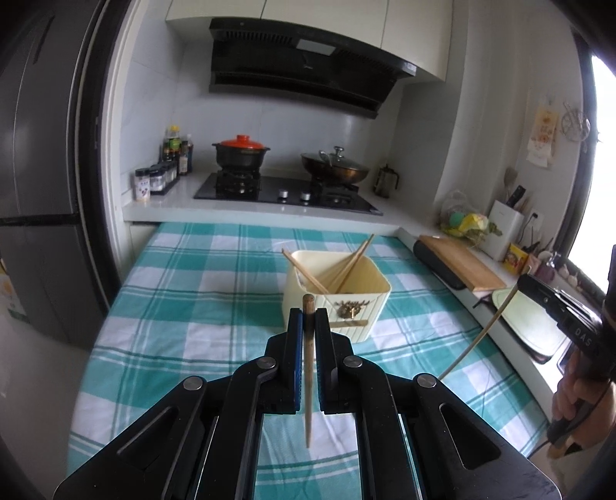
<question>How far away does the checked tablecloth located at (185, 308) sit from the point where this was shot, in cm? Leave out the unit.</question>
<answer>41.1</answer>
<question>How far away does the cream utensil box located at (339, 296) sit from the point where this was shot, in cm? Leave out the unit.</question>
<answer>34.3</answer>
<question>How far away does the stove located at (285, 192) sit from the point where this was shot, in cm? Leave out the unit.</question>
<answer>87.1</answer>
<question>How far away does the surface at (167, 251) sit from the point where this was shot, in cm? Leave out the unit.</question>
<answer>55.8</answer>
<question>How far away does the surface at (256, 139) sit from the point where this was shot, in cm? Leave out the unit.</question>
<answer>113.2</answer>
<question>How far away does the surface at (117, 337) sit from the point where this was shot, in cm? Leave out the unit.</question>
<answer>30.2</answer>
